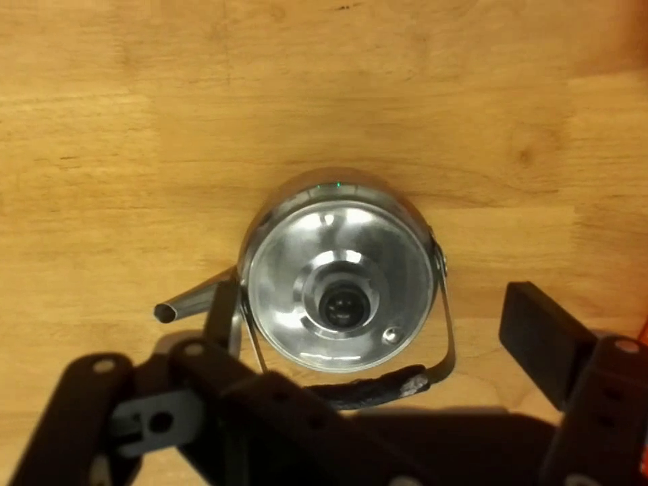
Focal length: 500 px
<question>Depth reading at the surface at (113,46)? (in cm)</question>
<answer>Around 29.2 centimetres.</answer>
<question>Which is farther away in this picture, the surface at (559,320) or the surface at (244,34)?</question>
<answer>The surface at (244,34).</answer>
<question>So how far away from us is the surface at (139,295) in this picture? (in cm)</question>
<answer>Around 34.0 centimetres.</answer>
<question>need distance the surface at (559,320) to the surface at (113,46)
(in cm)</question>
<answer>Around 28.2 centimetres.</answer>
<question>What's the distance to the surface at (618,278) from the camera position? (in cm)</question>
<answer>Around 34.3 centimetres.</answer>
